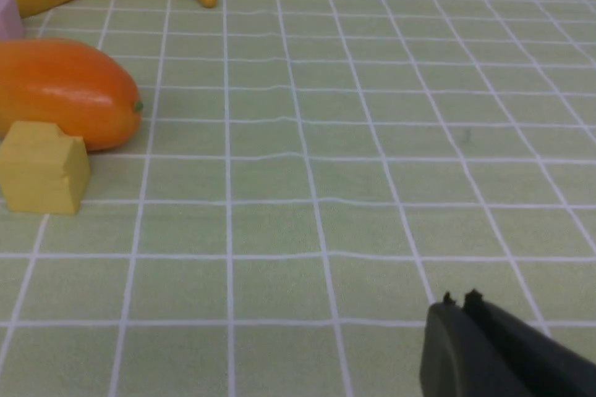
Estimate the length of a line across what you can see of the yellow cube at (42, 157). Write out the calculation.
Physical size ~ 4.9 cm
Endpoints: (40, 213), (44, 122)
Size in pixels = sqrt((44 - 40)**2 + (213 - 122)**2) = 91 px
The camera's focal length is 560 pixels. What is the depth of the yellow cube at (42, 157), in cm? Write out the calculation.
Depth = focal length * physical size / size in pixels = 560 * 4.9 / 91 = 30.2 cm
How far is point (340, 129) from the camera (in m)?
0.369
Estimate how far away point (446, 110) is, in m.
0.389
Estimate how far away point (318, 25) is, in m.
0.472
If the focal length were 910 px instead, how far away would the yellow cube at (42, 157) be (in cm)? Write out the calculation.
Depth = focal length * physical size / size in pixels = 910 * 4.9 / 91 = 49.0 cm
